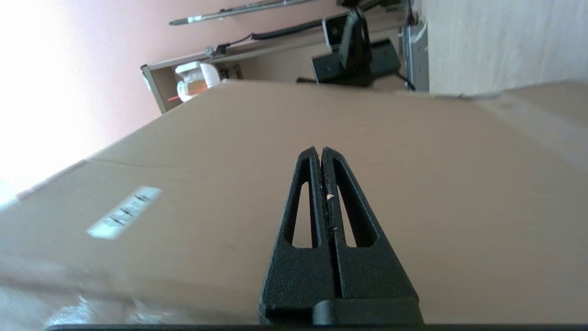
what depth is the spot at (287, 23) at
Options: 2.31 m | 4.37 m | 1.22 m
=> 1.22 m
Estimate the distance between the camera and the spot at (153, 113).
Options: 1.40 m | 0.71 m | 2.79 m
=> 1.40 m
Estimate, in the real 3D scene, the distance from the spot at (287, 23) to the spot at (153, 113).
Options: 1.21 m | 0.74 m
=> 0.74 m
